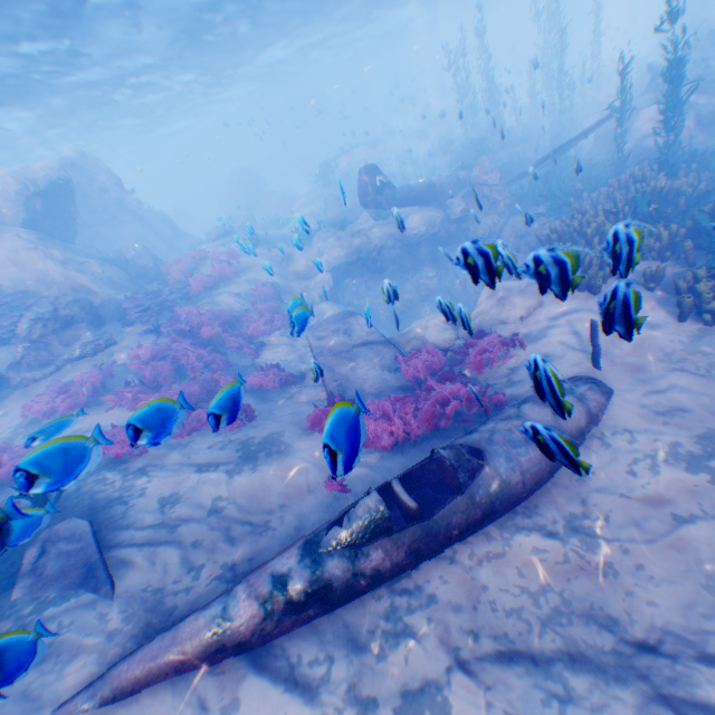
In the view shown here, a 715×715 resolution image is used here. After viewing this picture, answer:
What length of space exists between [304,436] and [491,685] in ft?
16.4

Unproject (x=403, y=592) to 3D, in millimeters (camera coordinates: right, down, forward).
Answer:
(585, 2965, 4508)

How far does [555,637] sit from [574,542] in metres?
1.22

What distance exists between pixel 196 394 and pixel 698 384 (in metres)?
10.9

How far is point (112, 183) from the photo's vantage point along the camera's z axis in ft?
78.7

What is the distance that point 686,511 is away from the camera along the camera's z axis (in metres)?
4.55

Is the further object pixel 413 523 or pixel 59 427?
pixel 59 427

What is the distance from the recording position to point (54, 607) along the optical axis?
4.48 meters

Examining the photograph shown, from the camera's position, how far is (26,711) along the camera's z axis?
355 cm

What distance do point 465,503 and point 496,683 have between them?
184 centimetres

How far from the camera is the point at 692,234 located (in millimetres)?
7984

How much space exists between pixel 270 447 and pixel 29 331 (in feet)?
33.2

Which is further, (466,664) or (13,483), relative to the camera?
(13,483)

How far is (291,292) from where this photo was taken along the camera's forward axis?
18.1m

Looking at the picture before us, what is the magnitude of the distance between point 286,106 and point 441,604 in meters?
63.2

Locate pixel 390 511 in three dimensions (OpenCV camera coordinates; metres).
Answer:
(0.52, 2.40, 5.59)

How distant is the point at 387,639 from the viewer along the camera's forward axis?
4.09 m

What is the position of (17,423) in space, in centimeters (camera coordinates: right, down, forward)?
(-971, 190, 1020)

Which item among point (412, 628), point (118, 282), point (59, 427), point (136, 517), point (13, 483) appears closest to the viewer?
point (412, 628)

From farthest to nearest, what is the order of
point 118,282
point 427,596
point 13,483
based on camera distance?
point 118,282, point 13,483, point 427,596

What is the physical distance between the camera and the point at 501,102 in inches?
704

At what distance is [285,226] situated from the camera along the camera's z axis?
29781mm

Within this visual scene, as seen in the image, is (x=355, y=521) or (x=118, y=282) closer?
(x=355, y=521)
